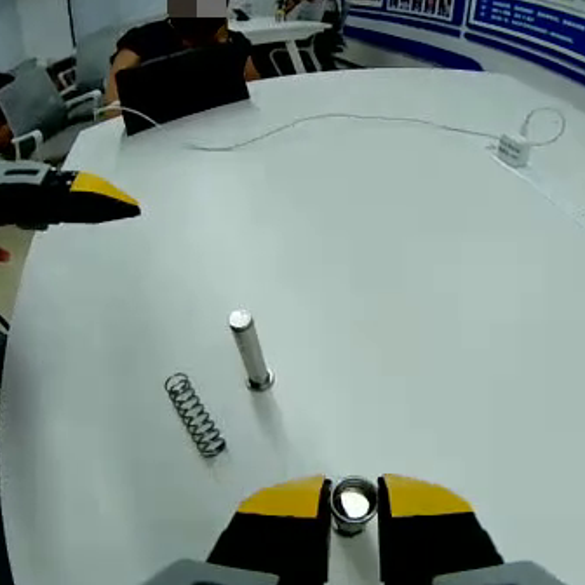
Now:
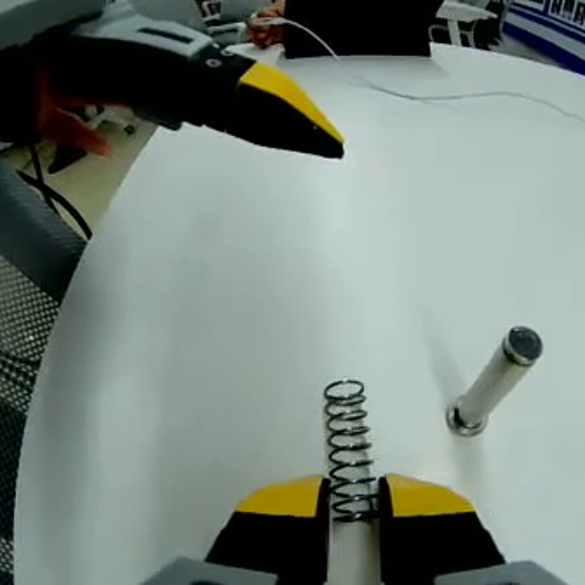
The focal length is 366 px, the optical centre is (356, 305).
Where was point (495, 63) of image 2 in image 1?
[309, 86]
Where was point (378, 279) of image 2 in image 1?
[195, 306]
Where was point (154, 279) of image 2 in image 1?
[58, 347]
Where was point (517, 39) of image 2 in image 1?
[361, 39]
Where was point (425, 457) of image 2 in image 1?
[236, 411]
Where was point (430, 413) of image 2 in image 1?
[236, 383]
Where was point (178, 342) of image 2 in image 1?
[81, 383]
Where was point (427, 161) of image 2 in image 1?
[231, 205]
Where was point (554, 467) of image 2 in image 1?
[333, 399]
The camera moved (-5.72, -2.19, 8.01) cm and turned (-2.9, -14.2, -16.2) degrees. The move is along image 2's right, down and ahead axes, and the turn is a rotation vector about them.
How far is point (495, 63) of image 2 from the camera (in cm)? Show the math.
Match in image 1: (309, 86)
Lens distortion: too large to triangulate
Estimated depth ~ 50.6 cm
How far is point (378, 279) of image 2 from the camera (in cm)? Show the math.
Match in image 1: (195, 306)
Lens distortion: too large to triangulate
Estimated depth ~ 18.1 cm
